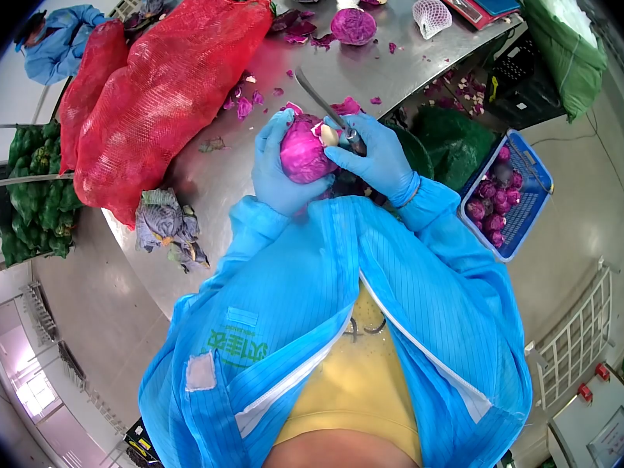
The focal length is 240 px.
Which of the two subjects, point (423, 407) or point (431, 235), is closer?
point (423, 407)

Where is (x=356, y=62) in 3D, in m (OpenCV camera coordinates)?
(0.118, -0.482, 0.539)

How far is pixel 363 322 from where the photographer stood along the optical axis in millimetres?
197

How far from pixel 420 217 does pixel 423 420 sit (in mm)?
249

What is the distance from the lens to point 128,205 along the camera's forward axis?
693mm

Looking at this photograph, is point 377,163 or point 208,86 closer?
point 377,163

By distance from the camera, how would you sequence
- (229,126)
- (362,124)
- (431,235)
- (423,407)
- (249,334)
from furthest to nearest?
(229,126) > (431,235) > (362,124) > (249,334) > (423,407)

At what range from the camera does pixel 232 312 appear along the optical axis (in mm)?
199

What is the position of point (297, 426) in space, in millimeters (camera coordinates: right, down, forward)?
(-11, 134, 129)

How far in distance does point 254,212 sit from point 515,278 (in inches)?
81.72

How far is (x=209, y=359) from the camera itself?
0.467 feet

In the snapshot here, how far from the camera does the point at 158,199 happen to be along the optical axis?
1.928 feet

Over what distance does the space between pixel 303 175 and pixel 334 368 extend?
25.6 cm

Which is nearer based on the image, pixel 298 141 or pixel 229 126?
pixel 298 141

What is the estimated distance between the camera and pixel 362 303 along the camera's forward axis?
0.687 feet

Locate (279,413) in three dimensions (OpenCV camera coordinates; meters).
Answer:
(-0.024, 0.123, 0.132)

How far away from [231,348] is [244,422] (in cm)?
6.8

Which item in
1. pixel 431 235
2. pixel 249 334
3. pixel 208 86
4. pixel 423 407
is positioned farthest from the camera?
pixel 208 86

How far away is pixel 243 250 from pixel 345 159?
20.4cm

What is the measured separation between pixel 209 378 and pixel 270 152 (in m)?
0.278

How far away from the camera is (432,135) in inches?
41.16

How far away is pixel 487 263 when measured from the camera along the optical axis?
1.034 feet

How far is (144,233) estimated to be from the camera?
62.2 cm
